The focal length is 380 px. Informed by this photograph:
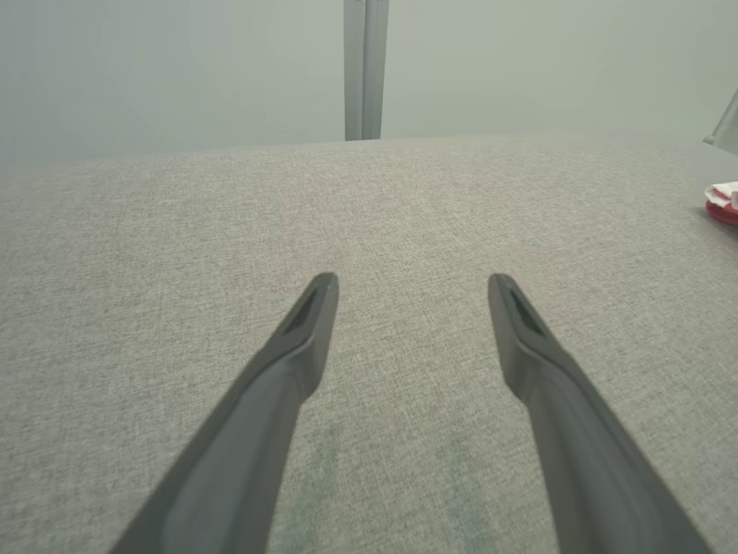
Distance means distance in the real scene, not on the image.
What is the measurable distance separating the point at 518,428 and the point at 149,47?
0.618 m

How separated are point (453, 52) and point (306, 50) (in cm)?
26.9

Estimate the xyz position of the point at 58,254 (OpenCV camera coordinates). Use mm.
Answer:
(-159, -12, 200)

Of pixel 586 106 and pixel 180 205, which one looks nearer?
pixel 180 205

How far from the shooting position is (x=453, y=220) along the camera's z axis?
24.5cm

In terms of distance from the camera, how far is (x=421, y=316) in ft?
0.594

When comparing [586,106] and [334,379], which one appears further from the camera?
[586,106]

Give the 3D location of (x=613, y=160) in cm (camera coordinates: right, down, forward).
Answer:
(24.7, -11.8, 35.4)

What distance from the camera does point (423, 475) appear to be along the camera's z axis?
0.131m

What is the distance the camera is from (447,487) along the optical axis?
0.129 metres

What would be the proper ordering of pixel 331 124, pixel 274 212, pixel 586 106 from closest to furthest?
1. pixel 274 212
2. pixel 331 124
3. pixel 586 106

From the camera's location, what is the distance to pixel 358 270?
202mm

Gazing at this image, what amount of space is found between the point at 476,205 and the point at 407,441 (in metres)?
0.179

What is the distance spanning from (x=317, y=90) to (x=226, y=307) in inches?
21.49

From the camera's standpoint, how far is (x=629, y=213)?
10.75 inches

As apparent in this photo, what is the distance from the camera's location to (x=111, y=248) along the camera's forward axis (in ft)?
0.675

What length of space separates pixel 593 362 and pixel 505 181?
0.176 metres

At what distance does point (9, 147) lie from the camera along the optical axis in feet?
1.685

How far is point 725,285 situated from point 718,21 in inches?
35.23

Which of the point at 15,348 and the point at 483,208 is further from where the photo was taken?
the point at 483,208

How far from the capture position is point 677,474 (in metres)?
0.134

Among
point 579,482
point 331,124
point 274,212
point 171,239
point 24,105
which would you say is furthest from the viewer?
point 331,124

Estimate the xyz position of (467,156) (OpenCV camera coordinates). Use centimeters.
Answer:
(8.9, -11.0, 33.2)
